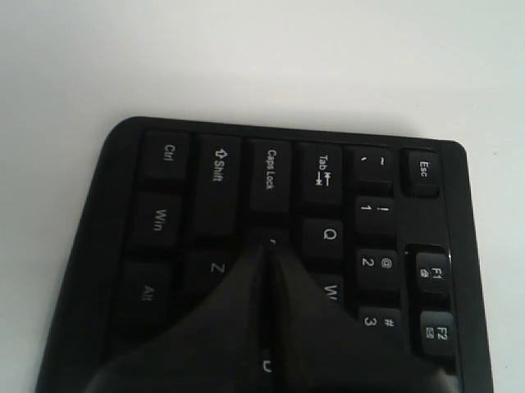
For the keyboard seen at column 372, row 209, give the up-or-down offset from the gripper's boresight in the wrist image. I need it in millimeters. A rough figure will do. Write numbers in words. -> Thirteen millimetres up
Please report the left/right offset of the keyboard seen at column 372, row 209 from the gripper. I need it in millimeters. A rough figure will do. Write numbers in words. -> Thirty-eight millimetres to the right
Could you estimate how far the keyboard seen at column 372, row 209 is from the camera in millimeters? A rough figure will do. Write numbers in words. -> One hundred forty-five millimetres
